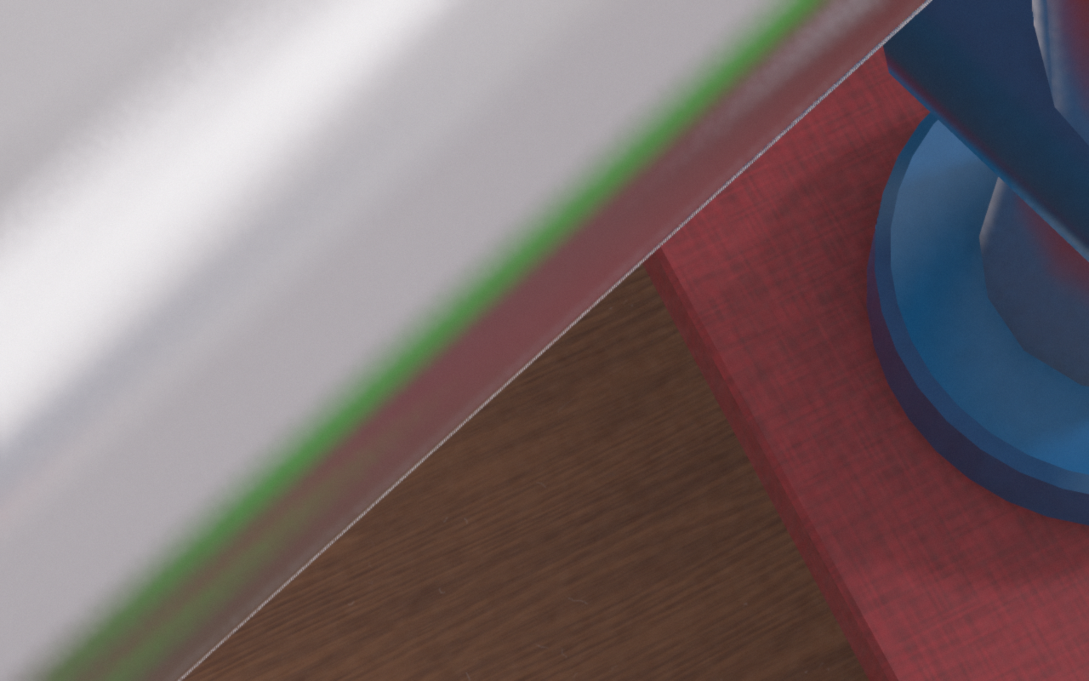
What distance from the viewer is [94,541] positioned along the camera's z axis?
0.253m

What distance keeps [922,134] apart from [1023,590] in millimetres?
129

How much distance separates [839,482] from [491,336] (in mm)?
512

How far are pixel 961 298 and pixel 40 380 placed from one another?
530mm

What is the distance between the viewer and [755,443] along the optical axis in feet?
2.573

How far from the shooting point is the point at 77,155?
24.6 centimetres

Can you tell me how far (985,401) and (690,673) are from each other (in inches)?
28.30

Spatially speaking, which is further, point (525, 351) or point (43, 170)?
point (525, 351)

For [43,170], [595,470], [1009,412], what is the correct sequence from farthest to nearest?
[595,470]
[1009,412]
[43,170]

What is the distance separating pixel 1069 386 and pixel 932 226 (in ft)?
0.191

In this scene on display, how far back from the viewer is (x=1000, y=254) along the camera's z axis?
72.5cm

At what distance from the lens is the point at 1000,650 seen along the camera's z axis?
75.5 centimetres

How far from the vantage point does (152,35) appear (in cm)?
24.8

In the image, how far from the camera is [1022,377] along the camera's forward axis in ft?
2.442

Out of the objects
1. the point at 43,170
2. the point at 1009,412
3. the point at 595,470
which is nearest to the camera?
the point at 43,170

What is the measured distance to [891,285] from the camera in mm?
755

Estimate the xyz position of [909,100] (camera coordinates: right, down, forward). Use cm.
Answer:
(10.7, -7.1, 81.1)

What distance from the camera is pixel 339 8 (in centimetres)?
24.9

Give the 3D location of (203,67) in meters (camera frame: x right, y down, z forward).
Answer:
(-0.031, -0.024, 0.247)

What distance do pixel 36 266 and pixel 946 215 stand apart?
0.539m

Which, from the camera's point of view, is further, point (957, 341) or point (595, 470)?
point (595, 470)

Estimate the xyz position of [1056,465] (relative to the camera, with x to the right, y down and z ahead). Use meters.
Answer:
(0.136, 0.033, 0.736)
